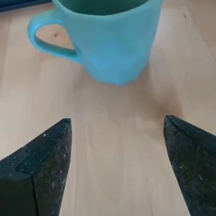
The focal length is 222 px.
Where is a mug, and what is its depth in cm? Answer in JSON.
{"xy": [108, 25], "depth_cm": 15.7}
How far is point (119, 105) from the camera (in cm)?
22.0
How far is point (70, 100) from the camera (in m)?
0.23
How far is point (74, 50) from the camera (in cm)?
21.9
